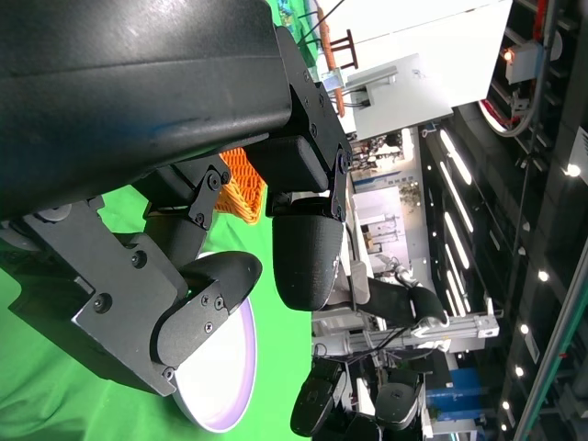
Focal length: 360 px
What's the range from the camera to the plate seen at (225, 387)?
0.41 meters from the camera.
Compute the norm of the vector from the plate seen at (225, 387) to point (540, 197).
Looks like 4.72 meters.
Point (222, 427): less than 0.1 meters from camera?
no
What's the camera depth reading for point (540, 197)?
About 4.13 meters.
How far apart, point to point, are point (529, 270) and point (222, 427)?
I'd say 4.84 meters.
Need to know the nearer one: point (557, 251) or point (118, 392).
Looks like point (118, 392).
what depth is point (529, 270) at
4.27 meters from the camera.
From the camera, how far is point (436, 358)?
It's about 2.78 meters away.
